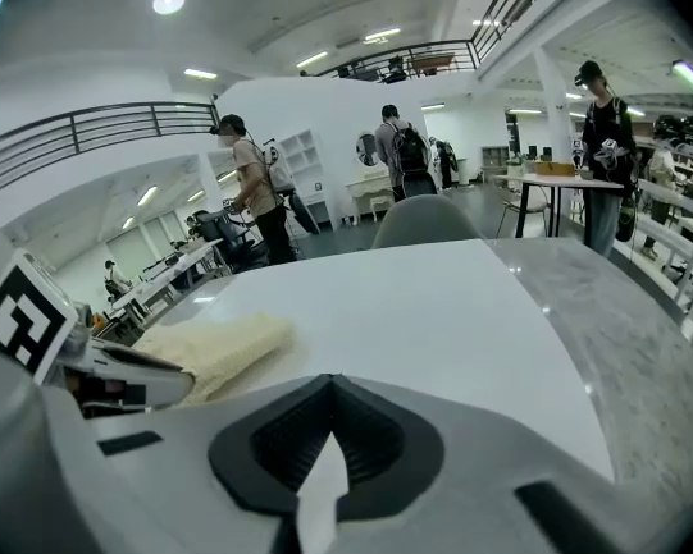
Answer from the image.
Operator: What's the distance to the spot at pixel (254,205) from the camera position in metres? Round it.
Robot: ~1.3 m
Operator: Need to know if the spot at pixel (233,260) is further from the camera than the spot at pixel (213,151). (Y/N)
Robot: N
Operator: please estimate depth for the spot at pixel (302,329)
Measure in metres. Round it.
Robot: ~0.3 m
Operator: Range to the spot at pixel (227,300) in metres? Round it.
Robot: ~0.5 m
